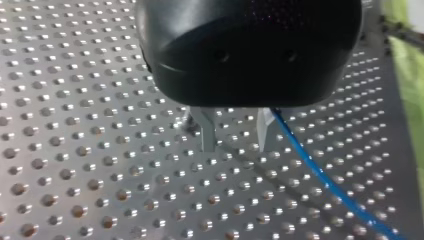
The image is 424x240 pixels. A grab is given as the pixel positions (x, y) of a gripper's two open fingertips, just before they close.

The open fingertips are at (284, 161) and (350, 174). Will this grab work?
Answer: No

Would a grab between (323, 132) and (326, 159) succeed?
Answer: No

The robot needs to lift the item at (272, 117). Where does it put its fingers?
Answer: [[302, 145], [303, 174]]

